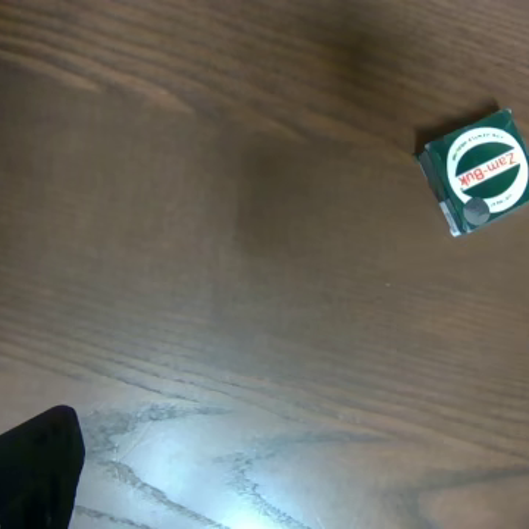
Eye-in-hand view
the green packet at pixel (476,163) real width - 6.5 centimeters.
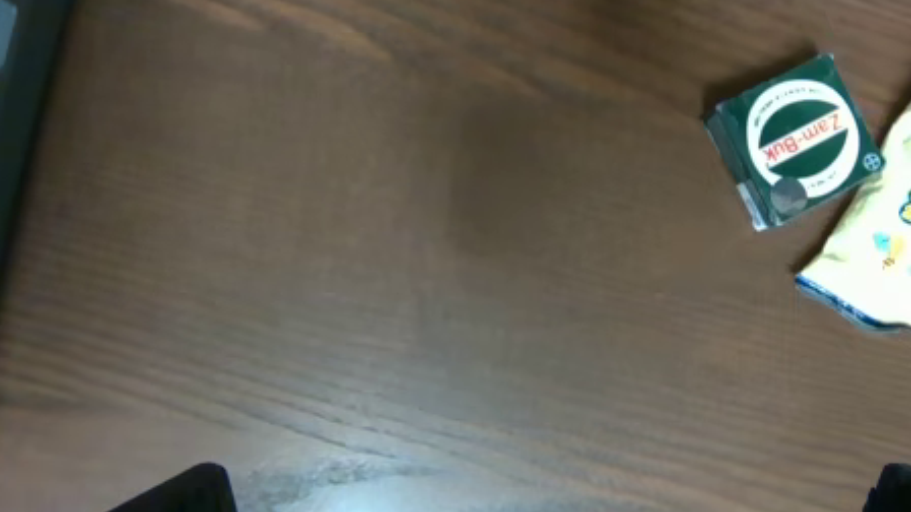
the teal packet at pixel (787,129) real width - 6.6 centimeters.
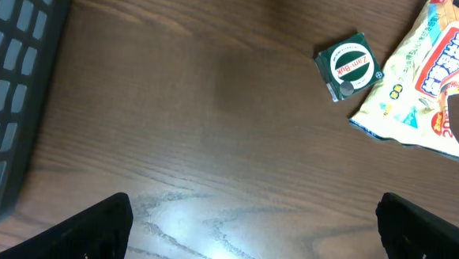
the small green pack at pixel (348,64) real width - 6.8 centimeters.
